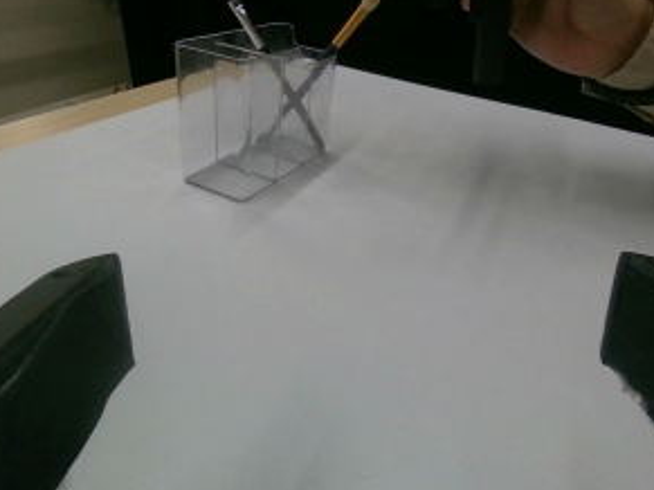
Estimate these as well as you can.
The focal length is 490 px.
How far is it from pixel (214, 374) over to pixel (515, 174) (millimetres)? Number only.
338
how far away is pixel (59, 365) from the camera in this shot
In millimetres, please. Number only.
69
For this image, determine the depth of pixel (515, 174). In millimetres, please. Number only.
444
